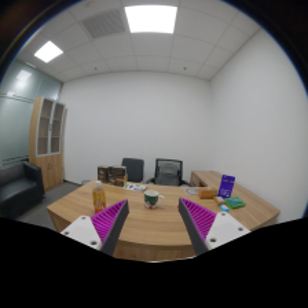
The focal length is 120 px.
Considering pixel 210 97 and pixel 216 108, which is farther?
pixel 210 97

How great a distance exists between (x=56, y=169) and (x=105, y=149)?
4.254 ft

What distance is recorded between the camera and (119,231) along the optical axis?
0.093m

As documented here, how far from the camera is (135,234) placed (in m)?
0.425

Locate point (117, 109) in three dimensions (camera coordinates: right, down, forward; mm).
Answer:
(-699, -828, 2081)

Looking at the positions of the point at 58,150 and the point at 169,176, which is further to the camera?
the point at 58,150

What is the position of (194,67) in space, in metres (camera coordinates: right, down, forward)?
(0.742, -1.591, 1.722)

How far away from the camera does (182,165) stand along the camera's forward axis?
183.2 cm

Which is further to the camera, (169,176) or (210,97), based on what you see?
(210,97)

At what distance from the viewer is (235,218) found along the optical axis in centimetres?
52.1

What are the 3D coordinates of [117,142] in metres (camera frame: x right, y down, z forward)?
(-0.682, -0.202, 2.128)

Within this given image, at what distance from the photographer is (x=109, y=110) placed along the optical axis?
2079 mm

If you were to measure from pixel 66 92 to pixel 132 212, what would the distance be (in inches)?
120.10

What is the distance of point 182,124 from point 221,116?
752 millimetres

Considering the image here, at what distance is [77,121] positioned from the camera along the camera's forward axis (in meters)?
2.084

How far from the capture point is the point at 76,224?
67 millimetres

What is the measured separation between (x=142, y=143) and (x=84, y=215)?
1734 mm

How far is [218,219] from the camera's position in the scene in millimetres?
80

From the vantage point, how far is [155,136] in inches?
83.93

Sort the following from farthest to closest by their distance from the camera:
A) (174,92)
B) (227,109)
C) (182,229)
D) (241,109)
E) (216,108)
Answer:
(174,92)
(216,108)
(227,109)
(241,109)
(182,229)

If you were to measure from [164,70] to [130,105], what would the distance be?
3.307 ft

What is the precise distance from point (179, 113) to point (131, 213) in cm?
194.4

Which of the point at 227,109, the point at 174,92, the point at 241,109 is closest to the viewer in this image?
the point at 241,109
